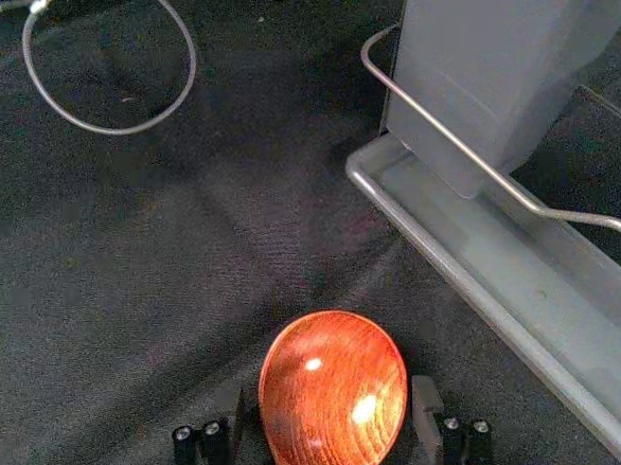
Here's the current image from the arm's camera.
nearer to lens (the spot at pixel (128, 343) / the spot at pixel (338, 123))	spot at pixel (128, 343)
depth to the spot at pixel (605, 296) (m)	0.204
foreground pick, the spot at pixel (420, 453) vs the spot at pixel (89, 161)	spot at pixel (420, 453)
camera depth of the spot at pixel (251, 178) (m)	0.248
